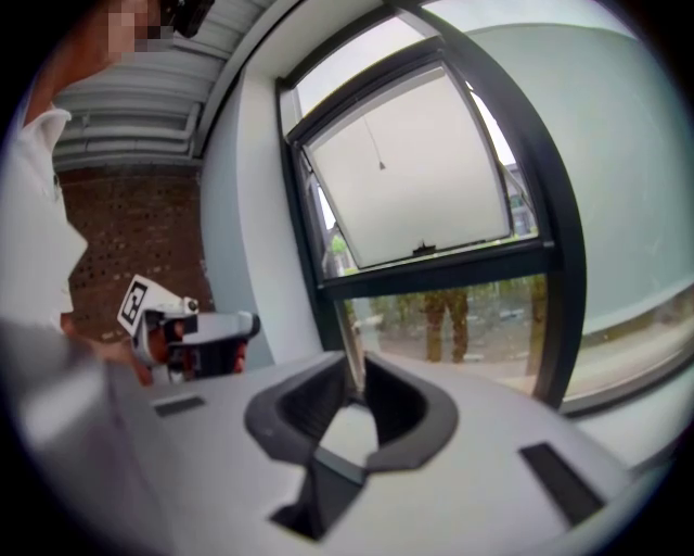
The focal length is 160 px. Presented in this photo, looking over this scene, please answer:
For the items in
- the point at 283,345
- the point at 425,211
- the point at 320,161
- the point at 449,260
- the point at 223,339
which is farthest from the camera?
the point at 320,161

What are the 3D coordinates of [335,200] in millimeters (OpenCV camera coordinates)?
(-85, -414, 873)

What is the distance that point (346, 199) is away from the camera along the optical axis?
33.20 inches

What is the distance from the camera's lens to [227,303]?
836 mm

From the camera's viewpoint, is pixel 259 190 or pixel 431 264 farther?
pixel 259 190

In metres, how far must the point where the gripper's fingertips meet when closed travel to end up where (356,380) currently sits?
0.931

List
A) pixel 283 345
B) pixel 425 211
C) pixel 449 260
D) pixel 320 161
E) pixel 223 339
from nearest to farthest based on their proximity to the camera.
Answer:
pixel 223 339 → pixel 449 260 → pixel 283 345 → pixel 425 211 → pixel 320 161

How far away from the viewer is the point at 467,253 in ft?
1.305

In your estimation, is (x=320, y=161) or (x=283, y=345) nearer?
(x=283, y=345)

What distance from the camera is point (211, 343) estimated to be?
12.8 cm

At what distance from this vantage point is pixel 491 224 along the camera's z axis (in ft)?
1.857

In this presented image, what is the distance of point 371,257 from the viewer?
0.950 meters

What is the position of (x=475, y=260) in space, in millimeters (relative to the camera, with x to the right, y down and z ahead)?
(344, -37, 386)

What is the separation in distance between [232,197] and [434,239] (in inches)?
36.56

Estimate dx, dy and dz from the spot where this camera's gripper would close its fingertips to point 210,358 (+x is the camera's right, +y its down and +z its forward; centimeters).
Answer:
(-13.6, 3.4, 1.9)

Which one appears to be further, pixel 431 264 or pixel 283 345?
pixel 283 345

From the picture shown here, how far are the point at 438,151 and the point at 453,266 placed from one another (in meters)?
0.507

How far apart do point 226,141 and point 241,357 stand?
3.522 ft

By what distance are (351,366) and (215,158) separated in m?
1.550

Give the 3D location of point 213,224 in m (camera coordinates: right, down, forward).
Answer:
(-0.874, -0.314, 0.833)

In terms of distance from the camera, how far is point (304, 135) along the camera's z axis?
655 millimetres

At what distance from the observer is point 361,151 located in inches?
26.75

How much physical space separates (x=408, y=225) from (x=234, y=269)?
2.748ft

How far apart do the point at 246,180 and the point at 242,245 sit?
0.285m

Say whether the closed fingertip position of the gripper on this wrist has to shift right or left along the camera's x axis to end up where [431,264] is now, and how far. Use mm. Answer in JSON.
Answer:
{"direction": "right", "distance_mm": 248}

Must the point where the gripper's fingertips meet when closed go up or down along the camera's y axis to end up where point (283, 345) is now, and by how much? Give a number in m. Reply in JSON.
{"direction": "down", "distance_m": 0.237}

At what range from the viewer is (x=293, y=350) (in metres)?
0.629
